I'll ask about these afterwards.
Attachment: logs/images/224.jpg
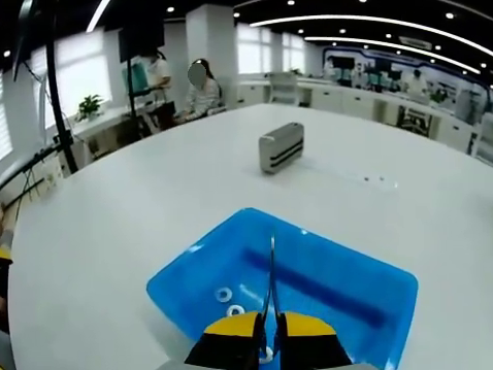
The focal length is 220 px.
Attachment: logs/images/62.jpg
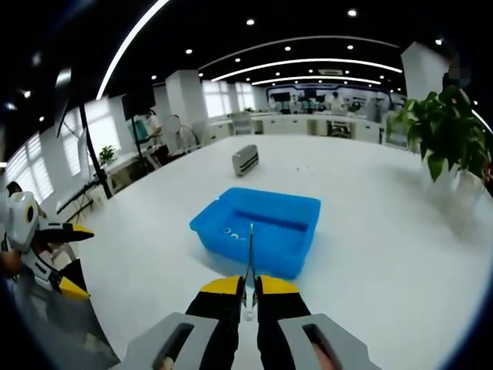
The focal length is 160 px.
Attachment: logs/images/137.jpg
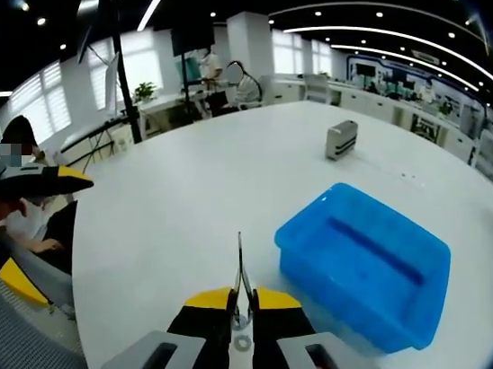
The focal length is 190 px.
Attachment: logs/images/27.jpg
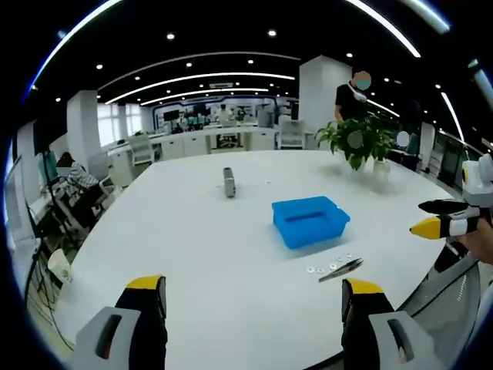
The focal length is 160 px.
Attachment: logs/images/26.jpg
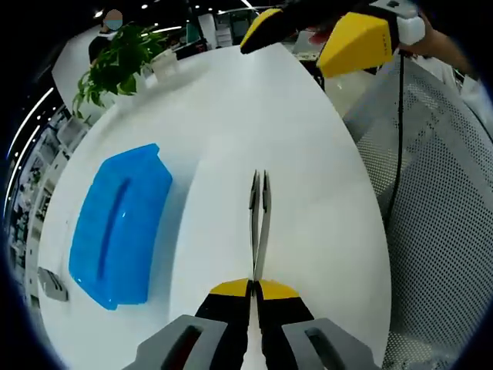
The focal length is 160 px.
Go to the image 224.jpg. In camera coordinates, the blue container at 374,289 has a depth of 13.7 cm.
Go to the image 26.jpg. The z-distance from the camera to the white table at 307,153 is 18.5 cm.
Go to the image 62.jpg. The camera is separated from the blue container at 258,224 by 28.8 cm.
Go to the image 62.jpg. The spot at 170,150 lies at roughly 234.3 cm from the camera.
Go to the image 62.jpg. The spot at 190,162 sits 72.1 cm from the camera.
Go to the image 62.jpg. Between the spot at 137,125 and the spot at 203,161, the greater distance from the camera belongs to the spot at 137,125.
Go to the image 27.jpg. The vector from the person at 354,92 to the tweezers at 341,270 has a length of 174.0 cm.
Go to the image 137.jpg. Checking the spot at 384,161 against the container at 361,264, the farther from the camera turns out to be the spot at 384,161.
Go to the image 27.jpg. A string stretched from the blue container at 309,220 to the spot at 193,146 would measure 255.5 cm.
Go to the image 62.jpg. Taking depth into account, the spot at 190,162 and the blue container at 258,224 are 56.1 cm apart.
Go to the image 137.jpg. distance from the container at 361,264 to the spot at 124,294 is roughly 26.4 cm
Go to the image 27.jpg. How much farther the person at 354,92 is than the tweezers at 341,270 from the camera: 88.7 cm.
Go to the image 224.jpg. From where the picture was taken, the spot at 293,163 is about 41.8 cm away.
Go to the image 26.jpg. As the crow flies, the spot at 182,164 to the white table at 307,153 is 16.1 cm.
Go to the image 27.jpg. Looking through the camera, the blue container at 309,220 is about 42.5 cm away.
